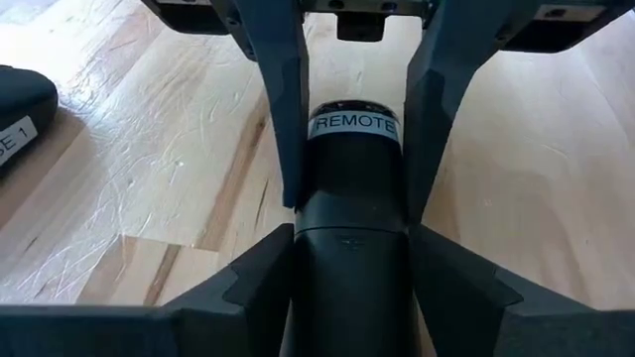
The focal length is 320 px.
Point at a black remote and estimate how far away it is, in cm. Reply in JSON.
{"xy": [349, 212], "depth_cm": 10.2}
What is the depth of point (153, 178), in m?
0.132
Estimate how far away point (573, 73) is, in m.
0.169
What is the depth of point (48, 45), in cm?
17.5
